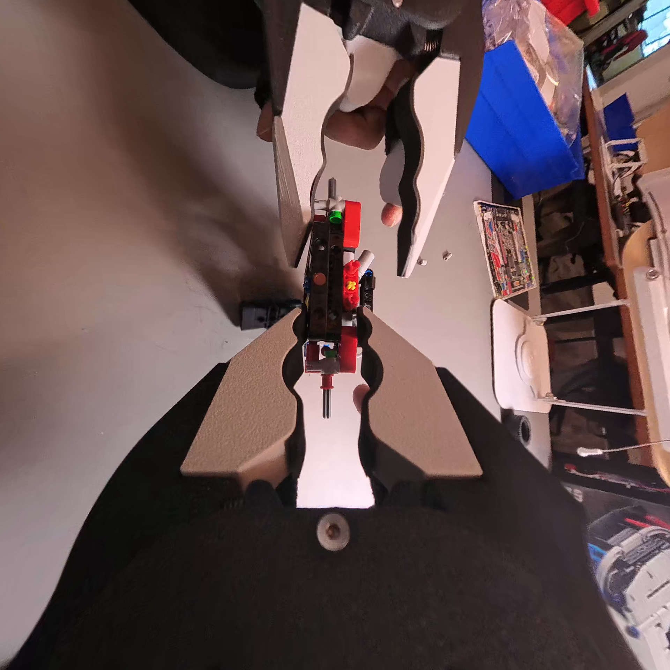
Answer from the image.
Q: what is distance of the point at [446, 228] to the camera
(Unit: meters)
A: Somewhere near 0.382 meters.
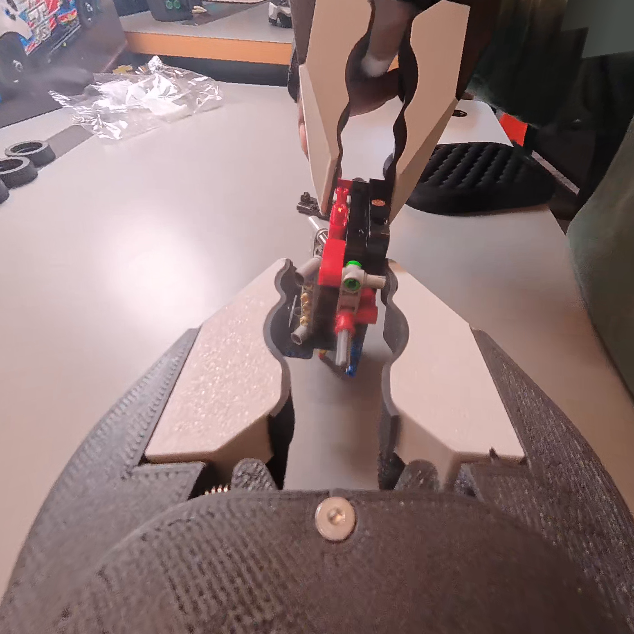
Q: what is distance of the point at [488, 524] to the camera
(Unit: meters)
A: Somewhere near 0.051 meters.
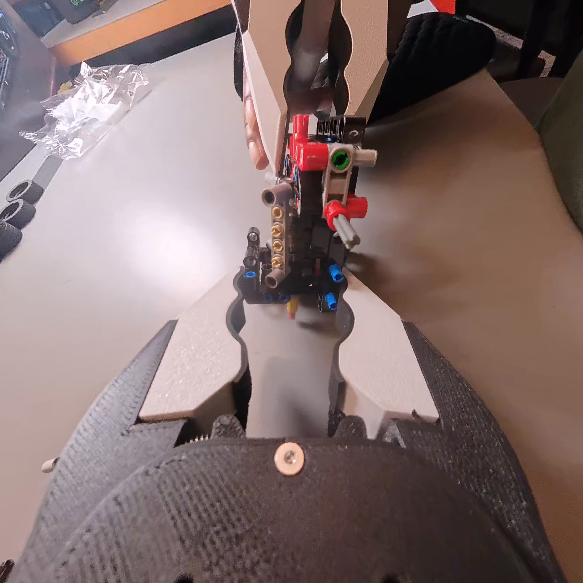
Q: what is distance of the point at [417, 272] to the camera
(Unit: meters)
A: Somewhere near 0.165 meters.
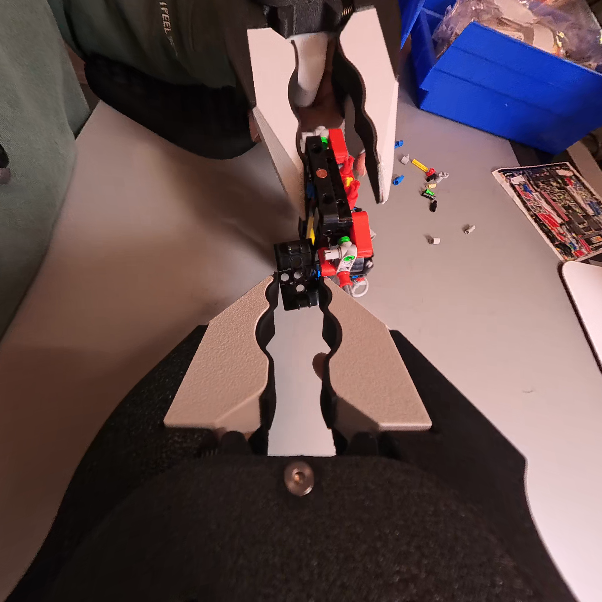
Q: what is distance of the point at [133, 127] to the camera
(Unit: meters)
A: Somewhere near 0.253 meters.
